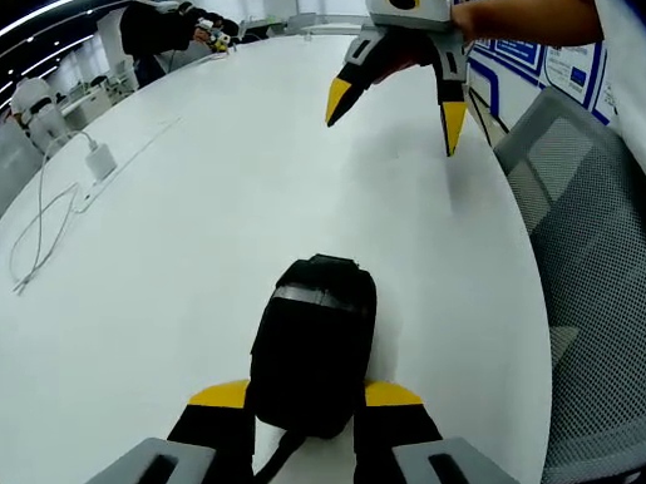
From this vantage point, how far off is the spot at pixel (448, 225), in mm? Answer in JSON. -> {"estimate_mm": 237}
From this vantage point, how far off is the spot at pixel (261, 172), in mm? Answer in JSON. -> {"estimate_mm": 293}
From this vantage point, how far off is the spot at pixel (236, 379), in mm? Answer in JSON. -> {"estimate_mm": 151}
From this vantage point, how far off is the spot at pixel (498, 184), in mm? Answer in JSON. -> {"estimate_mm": 284}
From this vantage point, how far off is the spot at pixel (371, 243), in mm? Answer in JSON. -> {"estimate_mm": 222}
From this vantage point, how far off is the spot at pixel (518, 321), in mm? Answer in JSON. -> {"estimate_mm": 170}
